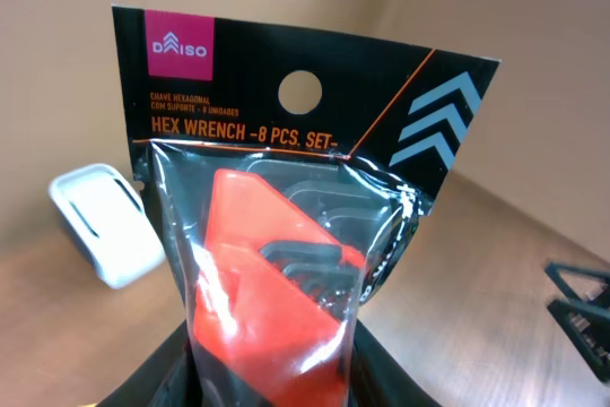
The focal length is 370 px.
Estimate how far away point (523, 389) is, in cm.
50.6
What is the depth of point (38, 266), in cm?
46.2
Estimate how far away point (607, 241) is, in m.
0.786
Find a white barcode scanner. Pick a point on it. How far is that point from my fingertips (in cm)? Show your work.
Where the fingertips would meet: at (269, 334), depth ≈ 9.5 cm
White barcode scanner: at (95, 198), depth ≈ 45.6 cm
Ahead = object depth - fingertip depth = 45.6 - 9.5 = 36.1 cm
Right of the fingertips ≈ -22.1 cm
Down from the fingertips ≈ -4.2 cm
Total distance = sqrt(ahead^2 + right^2 + down^2) = sqrt(36.1^2 + (-22.1)^2 + (-4.2)^2) = 42.5 cm
